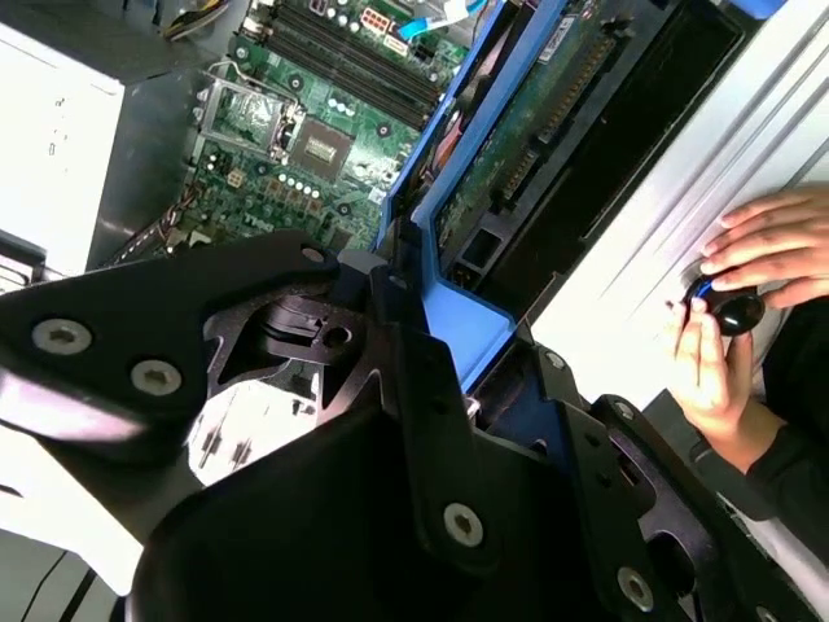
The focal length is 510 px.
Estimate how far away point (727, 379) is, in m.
0.473
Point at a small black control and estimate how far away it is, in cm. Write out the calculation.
Pixel: (735, 312)
Edge pixels: (697, 277), (755, 324)
Size in pixels = √((755 − 697)² + (324 − 277)²) = 75 px
Physical size ≈ 6.3 cm
Distance from the camera = focal length × physical size / size in pixels = 510 × 6.3 / 75 = 42.8 cm
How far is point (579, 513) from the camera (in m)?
0.079
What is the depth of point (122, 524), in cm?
6.0
